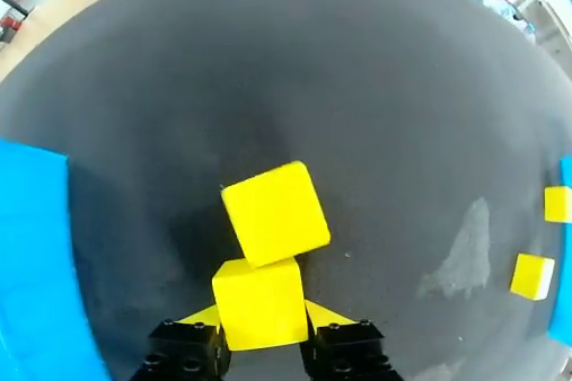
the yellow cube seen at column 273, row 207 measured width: 0.028 metres
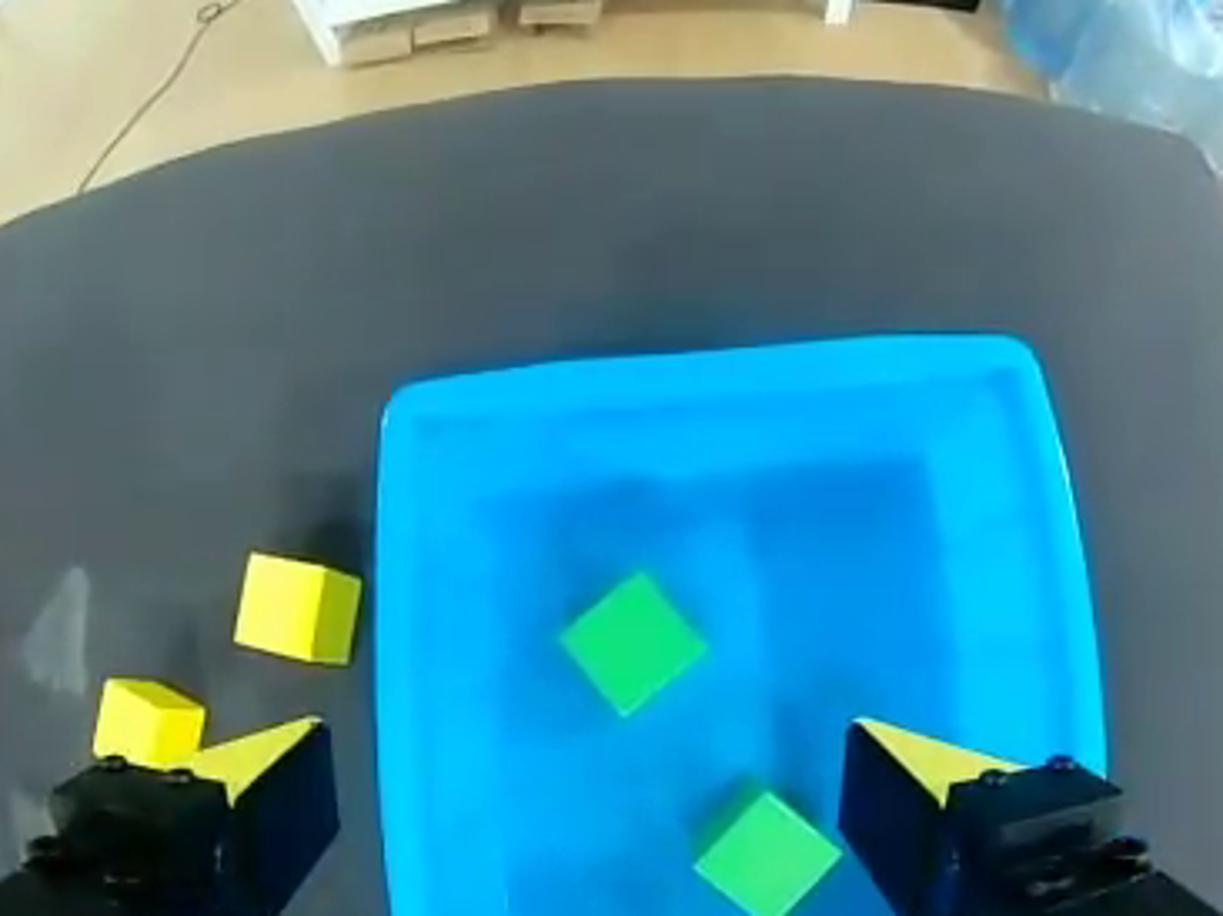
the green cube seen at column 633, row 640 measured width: 0.028 metres
